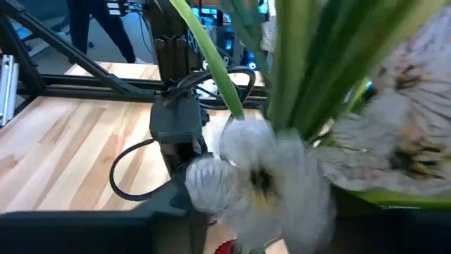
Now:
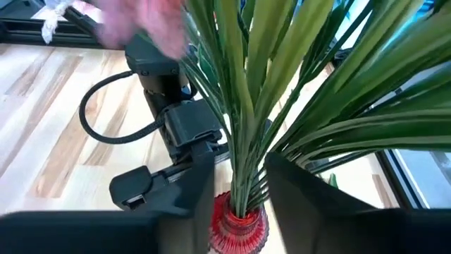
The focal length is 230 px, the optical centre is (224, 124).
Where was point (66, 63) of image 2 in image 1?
[91, 114]
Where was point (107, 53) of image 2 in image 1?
[127, 105]
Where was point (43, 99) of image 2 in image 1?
[70, 147]
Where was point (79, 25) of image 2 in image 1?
[105, 82]
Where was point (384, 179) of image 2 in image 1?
hidden
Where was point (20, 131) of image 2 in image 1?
[48, 177]
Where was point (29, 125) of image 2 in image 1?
[56, 172]
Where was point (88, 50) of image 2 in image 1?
[111, 102]
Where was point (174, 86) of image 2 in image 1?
[184, 147]
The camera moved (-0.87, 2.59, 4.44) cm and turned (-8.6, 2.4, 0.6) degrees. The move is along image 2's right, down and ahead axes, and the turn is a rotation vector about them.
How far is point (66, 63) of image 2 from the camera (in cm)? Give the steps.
Same point in image 1: (91, 114)
Lens distortion: small
With the camera's turn undone = (91, 114) rotated by (8.6, -2.4, -0.6) degrees = (75, 80)
Parallax in y = 80 - 63 = 17 px
Pixels from centre = 80 - 124 = -44 px
Depth = (focal length * move down - pixels from centre * move ahead) / parallax = (230 * 2.59 - (-44) * 4.44) / 17 = (595.7 - (-195.36)) / 17 = 791.06 / 17 = 46.5 cm
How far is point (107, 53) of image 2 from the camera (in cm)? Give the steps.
Same point in image 1: (127, 105)
Lens distortion: small
With the camera's turn undone = (127, 105) rotated by (8.6, -2.4, -0.6) degrees = (113, 70)
Parallax in y = 70 - 53 = 17 px
Pixels from centre = 70 - 124 = -54 px
Depth = (focal length * move down - pixels from centre * move ahead) / parallax = (230 * 2.59 - (-54) * 4.44) / 17 = (595.7 - (-239.76)) / 17 = 835.46 / 17 = 49.1 cm
